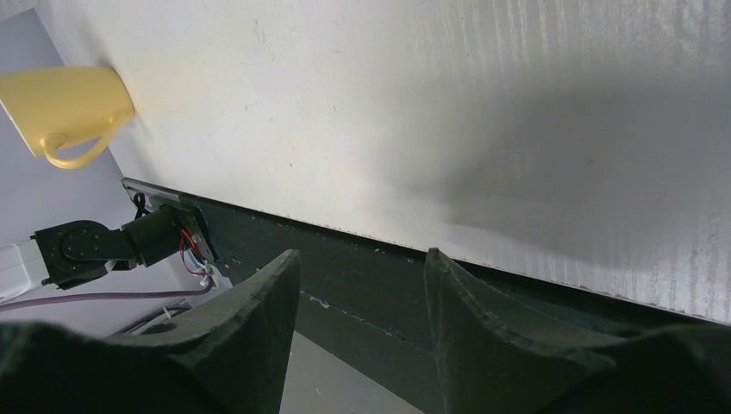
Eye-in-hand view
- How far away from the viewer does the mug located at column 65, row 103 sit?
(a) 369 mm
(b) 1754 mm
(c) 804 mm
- (a) 369 mm
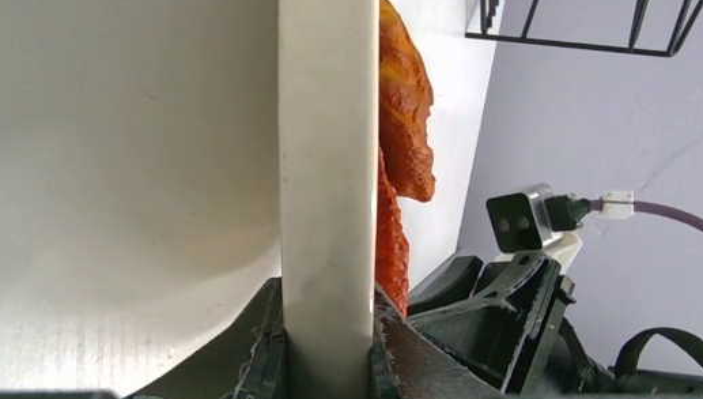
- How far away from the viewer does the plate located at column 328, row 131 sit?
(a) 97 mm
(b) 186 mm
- (a) 97 mm
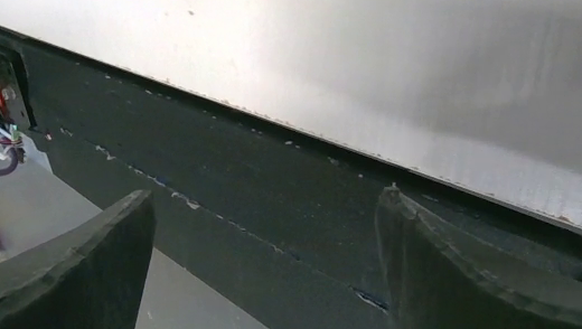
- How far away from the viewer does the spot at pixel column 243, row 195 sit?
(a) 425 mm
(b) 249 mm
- (b) 249 mm
